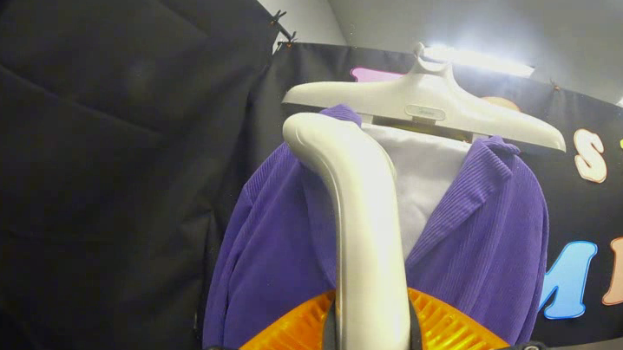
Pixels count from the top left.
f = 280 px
In this picture, how far from the camera is the purple corduroy jacket at (485, 250) (m)?
=> 0.229 m
Pick the nearer of the spot at pixel (412, 33) and the white panel at (420, 177).
=> the white panel at (420, 177)
Not the pixel distance, the real one: how far is the white panel at (420, 177) from the purple corduroy jacket at (485, 250) (m)?
=> 0.117 m
What's the spatial distance between the spot at pixel (539, 238) and the spot at pixel (584, 10) (m)?
=> 2.792 m
The spot at pixel (177, 175) closer than 0.35 m to the lens? Yes or no?
=> no
Which would the camera see as farther away: the spot at pixel (539, 238) or the spot at pixel (584, 10)?
=> the spot at pixel (584, 10)
How far does the spot at pixel (447, 65) lie from the point of view of this shot (m)?
=> 0.344 m
Not the pixel distance, the real one: how far is the spot at pixel (447, 65) from the spot at pixel (412, 33) (m)?
=> 3.075 m
